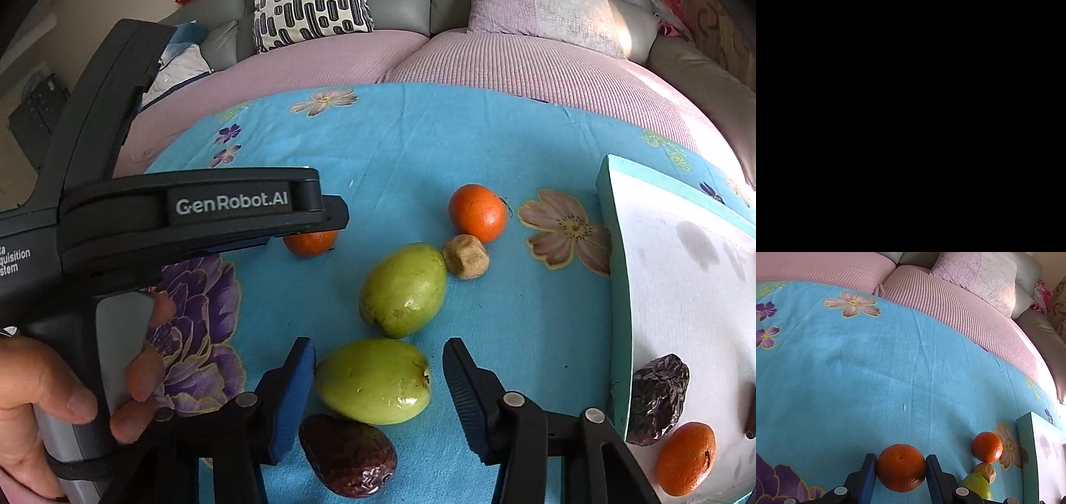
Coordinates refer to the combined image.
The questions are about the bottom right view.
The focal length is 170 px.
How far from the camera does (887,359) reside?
196mm

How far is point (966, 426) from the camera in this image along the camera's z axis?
0.188m

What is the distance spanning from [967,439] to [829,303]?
0.260 meters

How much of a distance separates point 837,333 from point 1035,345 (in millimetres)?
887

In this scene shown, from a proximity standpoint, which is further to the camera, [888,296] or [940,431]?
[888,296]

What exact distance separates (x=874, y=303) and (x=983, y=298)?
1.799 ft

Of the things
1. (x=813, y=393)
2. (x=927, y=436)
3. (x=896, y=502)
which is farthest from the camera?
(x=927, y=436)

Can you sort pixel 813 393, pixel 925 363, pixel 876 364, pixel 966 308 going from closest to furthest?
pixel 813 393 → pixel 876 364 → pixel 925 363 → pixel 966 308

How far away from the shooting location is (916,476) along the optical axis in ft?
0.325

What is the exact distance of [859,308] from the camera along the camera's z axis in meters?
0.238

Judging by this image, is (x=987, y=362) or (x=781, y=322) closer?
(x=781, y=322)

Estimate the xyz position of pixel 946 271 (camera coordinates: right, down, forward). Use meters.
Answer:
(0.139, -0.418, 0.567)

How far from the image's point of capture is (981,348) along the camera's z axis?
328mm

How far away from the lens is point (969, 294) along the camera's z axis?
575 mm

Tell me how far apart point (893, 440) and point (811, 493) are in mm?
81

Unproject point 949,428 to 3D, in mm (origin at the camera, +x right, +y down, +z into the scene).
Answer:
(43, 53, 176)

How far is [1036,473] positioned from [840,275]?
51.4 cm

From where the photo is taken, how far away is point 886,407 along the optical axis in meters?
0.158

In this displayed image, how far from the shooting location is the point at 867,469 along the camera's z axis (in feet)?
0.293

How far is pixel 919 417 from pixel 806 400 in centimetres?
10.7

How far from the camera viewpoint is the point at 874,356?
19.1cm

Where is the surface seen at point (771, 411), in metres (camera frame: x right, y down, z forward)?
(-0.115, 0.021, 0.107)

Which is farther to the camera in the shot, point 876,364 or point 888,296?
point 888,296
